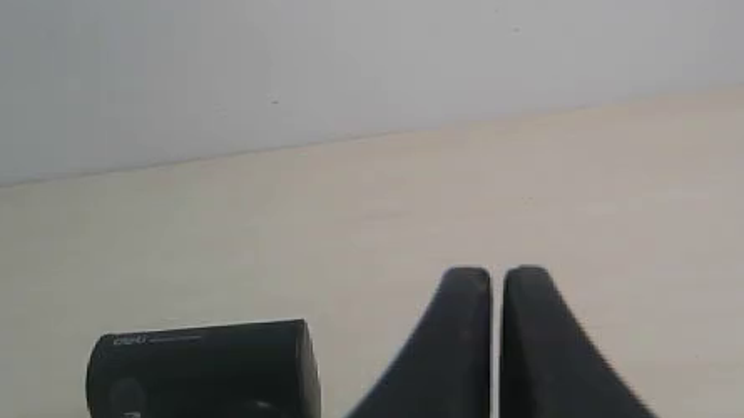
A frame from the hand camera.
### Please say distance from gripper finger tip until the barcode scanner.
Looks like 30.2cm.

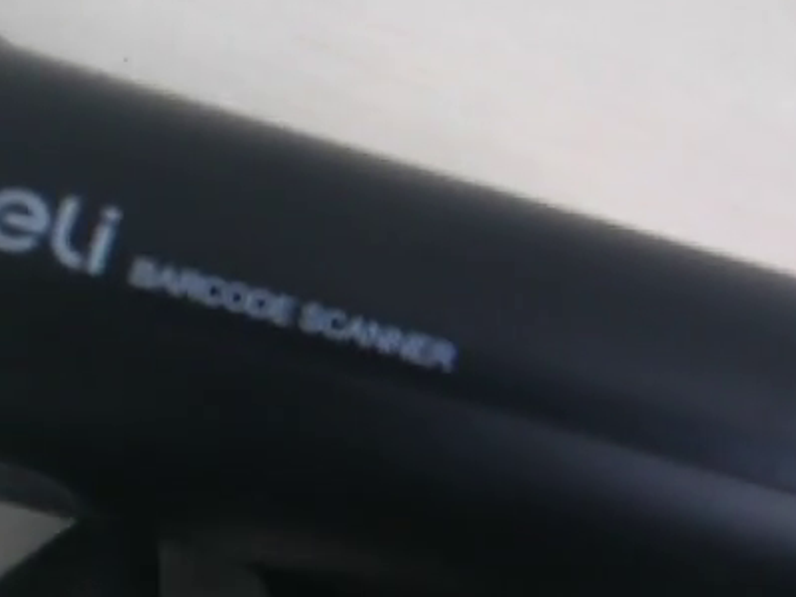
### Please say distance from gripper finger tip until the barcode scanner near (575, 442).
Looks like 4.7cm.

